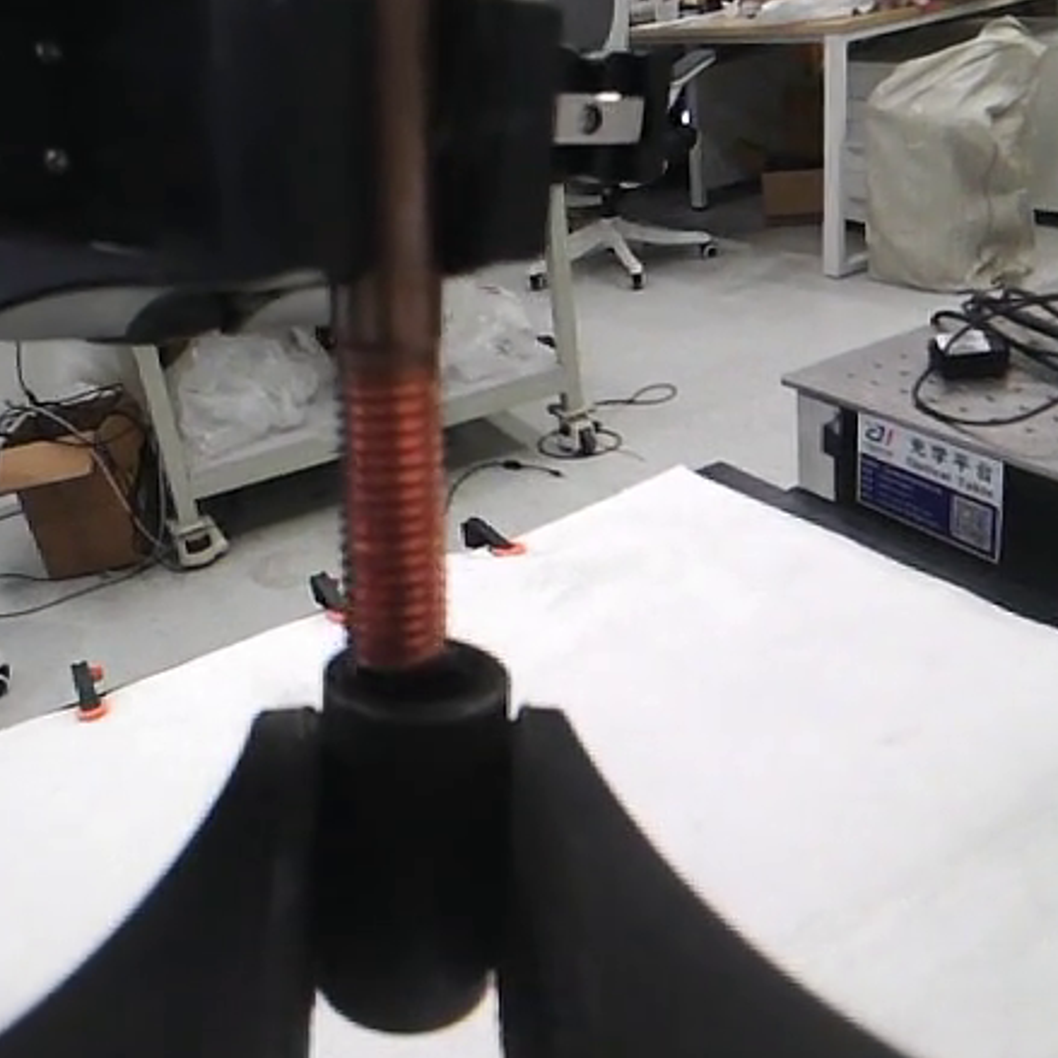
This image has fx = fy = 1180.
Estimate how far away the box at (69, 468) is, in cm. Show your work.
True size: about 38.5 cm
Endpoints: (58, 406), (88, 575)
Size in pixels = sqrt((88 - 58)^2 + (575 - 406)^2) = 172 px
Distance from the camera = focal length * true size / size in pixels = 1180 * 38.5 / 172 = 264.1 cm
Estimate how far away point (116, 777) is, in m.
0.642
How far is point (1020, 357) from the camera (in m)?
0.822
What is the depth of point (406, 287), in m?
0.097
